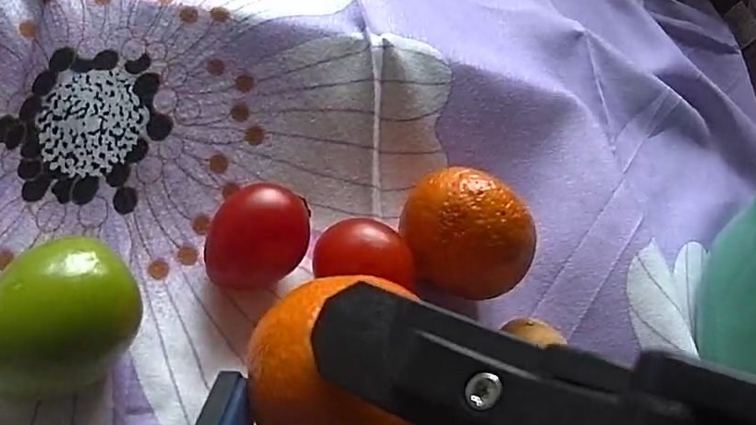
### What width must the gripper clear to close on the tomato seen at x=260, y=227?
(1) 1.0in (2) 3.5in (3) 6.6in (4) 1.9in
1

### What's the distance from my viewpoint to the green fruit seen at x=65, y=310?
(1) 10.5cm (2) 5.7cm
1

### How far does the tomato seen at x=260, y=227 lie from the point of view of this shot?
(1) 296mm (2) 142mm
2

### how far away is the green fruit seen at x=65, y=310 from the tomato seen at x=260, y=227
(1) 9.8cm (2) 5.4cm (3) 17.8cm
2

